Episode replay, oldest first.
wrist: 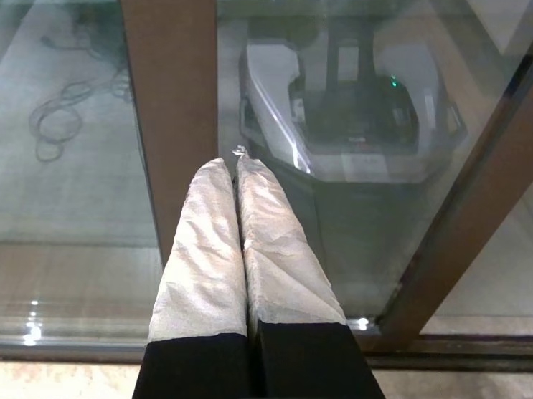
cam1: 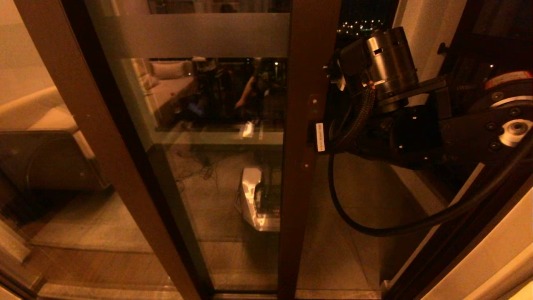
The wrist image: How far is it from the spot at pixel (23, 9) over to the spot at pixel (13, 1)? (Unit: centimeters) 1.2 centimetres
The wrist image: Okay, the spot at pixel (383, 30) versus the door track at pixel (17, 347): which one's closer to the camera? The spot at pixel (383, 30)
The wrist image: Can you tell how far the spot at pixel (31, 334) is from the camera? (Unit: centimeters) 102.8 centimetres
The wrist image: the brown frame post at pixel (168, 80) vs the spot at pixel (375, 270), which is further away The spot at pixel (375, 270)
